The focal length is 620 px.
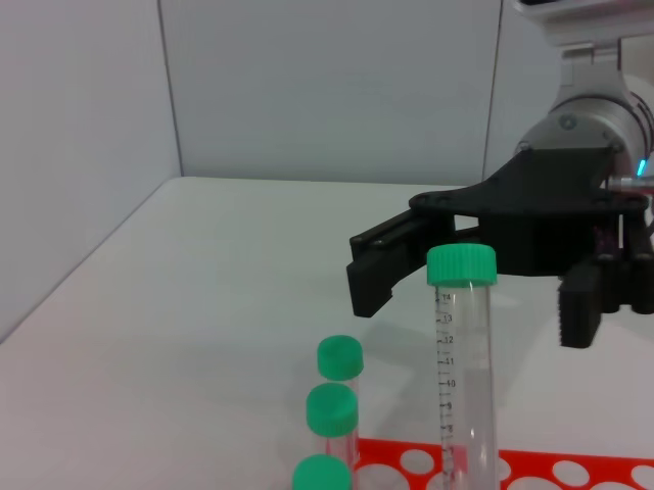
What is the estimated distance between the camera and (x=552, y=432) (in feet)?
1.316

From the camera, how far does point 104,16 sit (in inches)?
23.61

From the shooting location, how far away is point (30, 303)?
1.704ft

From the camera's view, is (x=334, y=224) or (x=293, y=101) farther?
(x=293, y=101)

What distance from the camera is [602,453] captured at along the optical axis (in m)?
0.385

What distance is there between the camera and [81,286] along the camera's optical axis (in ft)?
1.830

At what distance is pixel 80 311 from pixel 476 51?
50.2cm

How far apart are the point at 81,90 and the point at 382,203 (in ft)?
1.115

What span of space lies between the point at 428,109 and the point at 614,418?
43.5cm

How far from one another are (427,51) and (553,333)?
1.210ft

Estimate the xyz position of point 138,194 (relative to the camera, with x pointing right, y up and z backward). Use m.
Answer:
(-0.205, 0.060, -0.704)

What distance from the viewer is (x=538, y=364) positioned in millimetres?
462

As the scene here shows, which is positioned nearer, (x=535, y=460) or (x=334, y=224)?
(x=535, y=460)

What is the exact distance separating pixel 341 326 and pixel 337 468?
28.4 cm

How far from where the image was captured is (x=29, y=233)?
0.509m

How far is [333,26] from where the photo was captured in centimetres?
71.2

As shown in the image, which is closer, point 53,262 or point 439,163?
point 53,262

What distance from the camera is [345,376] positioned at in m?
0.277

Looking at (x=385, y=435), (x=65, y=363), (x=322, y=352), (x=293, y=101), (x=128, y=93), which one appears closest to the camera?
(x=322, y=352)

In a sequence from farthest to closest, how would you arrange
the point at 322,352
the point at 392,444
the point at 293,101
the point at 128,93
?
1. the point at 293,101
2. the point at 128,93
3. the point at 392,444
4. the point at 322,352

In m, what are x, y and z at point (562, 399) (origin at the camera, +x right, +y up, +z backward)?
(0.165, -0.104, -0.429)

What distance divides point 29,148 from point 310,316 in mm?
262

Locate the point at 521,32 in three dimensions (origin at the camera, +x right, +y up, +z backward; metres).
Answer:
(0.222, 0.238, -0.693)
